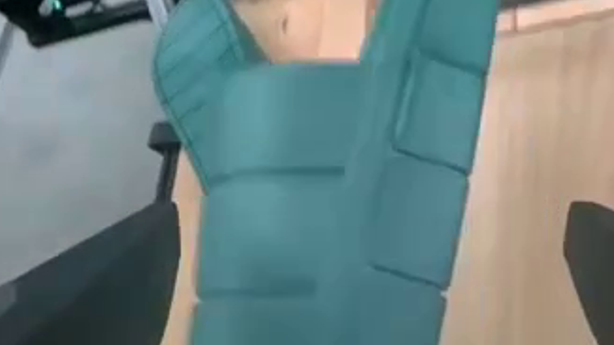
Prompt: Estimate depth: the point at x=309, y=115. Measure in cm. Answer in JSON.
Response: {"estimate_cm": 12.7}

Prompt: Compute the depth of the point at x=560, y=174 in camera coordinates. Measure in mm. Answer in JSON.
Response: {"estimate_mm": 283}

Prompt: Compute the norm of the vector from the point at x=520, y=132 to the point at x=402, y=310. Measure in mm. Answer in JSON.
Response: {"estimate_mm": 204}

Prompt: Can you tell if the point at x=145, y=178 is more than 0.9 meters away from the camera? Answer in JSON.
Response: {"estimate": true}

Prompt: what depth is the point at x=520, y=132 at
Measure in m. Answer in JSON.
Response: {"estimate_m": 0.300}

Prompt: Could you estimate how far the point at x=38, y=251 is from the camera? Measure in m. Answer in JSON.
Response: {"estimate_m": 1.954}

